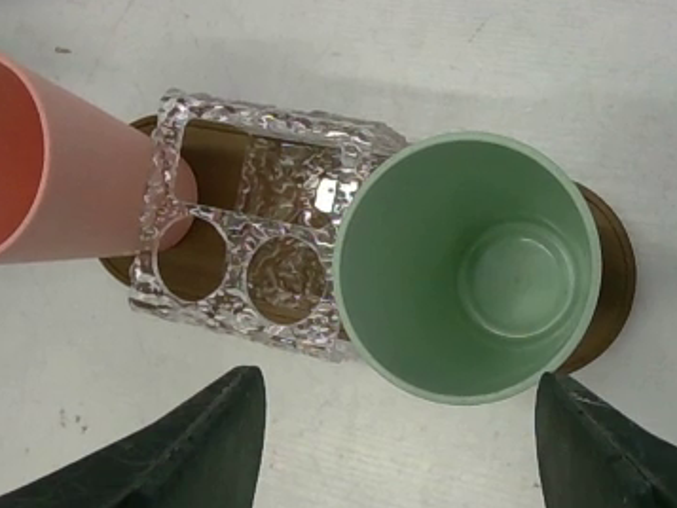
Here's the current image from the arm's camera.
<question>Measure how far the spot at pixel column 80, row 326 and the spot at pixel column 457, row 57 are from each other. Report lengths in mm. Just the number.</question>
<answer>280</answer>
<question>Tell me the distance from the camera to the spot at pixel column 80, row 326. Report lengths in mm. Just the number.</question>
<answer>477</answer>
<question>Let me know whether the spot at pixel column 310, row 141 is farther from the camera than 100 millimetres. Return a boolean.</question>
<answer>true</answer>
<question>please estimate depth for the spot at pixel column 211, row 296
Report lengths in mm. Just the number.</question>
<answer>324</answer>
